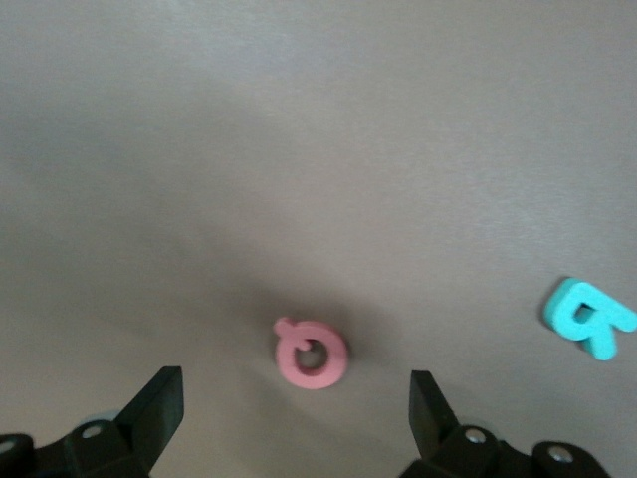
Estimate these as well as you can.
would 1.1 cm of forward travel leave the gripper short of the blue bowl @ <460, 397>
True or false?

no blue bowl in this image

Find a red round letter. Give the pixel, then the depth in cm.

<311, 355>, 19 cm

